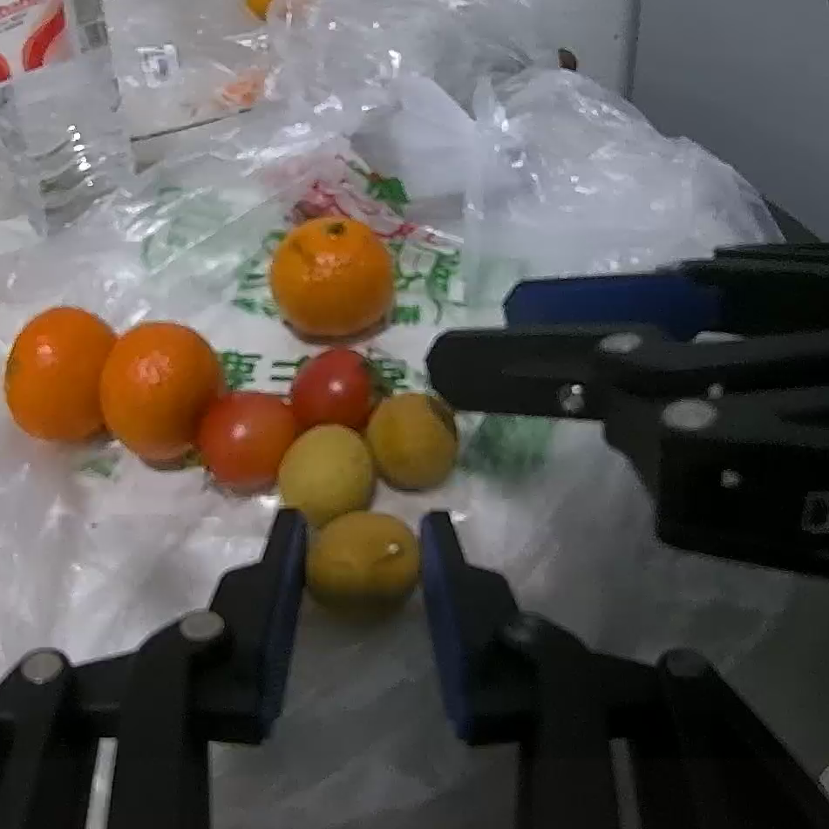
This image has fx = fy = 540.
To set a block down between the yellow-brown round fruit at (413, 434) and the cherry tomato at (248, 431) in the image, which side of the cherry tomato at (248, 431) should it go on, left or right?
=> right
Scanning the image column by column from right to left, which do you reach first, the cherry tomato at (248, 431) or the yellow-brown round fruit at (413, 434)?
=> the yellow-brown round fruit
